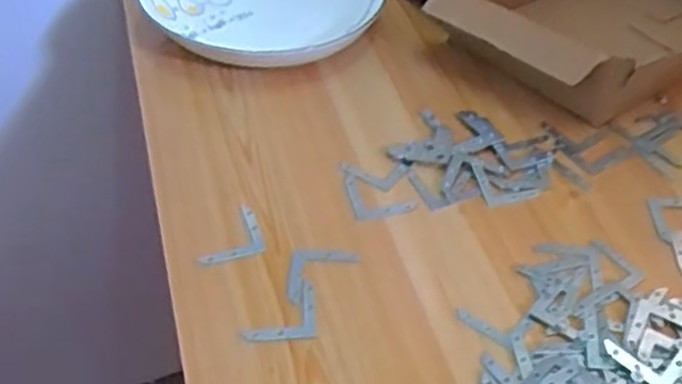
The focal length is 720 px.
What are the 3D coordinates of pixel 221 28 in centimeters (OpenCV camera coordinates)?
(-10.7, -14.9, 69.6)

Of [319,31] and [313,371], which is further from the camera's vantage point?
[319,31]

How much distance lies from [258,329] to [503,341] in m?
0.140

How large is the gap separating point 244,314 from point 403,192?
0.142 meters

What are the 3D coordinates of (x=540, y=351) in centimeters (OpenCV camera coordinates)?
(11.4, 9.1, 39.9)

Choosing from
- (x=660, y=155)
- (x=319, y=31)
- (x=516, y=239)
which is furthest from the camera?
(x=319, y=31)

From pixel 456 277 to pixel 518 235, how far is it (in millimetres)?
58

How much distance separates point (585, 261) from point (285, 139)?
0.233 m

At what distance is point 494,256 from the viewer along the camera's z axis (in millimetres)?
448

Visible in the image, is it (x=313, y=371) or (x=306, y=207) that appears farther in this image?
(x=306, y=207)

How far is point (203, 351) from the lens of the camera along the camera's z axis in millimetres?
408

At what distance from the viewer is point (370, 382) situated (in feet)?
1.269

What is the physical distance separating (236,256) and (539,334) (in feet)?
0.626

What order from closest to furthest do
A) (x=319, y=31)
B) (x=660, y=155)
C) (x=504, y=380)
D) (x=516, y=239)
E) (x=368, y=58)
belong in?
1. (x=504, y=380)
2. (x=516, y=239)
3. (x=660, y=155)
4. (x=368, y=58)
5. (x=319, y=31)

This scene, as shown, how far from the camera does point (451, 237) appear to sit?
0.469 metres

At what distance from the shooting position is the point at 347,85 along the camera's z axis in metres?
0.594

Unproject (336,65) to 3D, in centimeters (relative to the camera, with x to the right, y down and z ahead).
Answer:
(-0.2, -10.5, 61.6)

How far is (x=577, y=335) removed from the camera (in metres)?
0.404

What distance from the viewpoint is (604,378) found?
1.249ft

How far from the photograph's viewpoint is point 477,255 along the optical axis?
1.474 ft

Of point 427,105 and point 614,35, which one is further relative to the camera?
point 614,35

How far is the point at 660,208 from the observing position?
48.9 centimetres

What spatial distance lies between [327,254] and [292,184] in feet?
0.238
